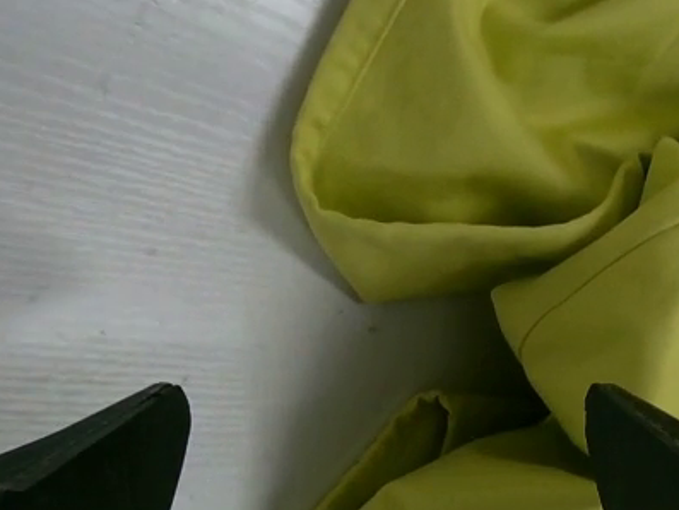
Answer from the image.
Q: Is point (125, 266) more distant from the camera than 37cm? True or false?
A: False
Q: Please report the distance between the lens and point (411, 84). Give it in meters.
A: 0.190m
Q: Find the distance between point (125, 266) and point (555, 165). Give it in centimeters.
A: 13.2cm
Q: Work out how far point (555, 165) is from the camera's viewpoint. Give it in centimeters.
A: 21.2cm
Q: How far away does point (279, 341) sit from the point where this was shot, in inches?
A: 8.2in
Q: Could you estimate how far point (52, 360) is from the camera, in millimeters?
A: 169mm
